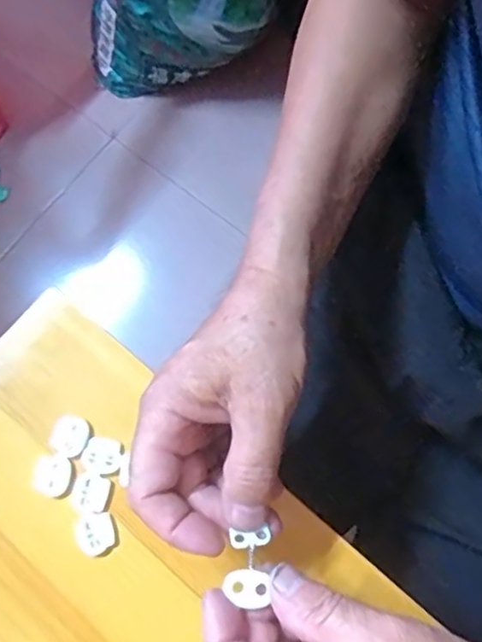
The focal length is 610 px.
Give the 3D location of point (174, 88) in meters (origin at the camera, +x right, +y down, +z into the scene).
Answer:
(-0.101, -0.357, 0.931)

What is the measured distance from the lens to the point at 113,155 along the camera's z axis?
0.96 m

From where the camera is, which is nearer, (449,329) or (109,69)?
(449,329)

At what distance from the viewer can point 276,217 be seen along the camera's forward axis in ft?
1.01

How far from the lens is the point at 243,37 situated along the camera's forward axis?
0.82 metres

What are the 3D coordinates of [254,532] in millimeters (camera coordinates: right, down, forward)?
(6, 98, 281)

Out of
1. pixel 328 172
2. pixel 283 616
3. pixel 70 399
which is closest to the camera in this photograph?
pixel 283 616

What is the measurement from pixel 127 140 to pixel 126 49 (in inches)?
5.25

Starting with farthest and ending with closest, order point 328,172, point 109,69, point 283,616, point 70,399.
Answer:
1. point 109,69
2. point 70,399
3. point 328,172
4. point 283,616

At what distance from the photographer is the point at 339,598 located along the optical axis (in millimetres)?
249

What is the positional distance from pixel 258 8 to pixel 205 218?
34.9 cm

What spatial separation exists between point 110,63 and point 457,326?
0.76 metres

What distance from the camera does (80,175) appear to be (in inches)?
37.57

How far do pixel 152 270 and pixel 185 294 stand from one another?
0.233ft

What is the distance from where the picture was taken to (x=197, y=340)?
292 mm

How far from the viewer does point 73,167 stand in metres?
0.95

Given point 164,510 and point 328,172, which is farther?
point 328,172

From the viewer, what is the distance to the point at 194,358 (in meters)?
0.28

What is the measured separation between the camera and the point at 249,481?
0.27 m

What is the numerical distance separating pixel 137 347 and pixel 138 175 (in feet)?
0.92

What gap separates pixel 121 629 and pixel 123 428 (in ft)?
0.36

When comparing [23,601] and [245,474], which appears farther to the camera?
[23,601]

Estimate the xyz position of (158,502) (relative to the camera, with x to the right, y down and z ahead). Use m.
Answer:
(-0.037, 0.082, 0.275)
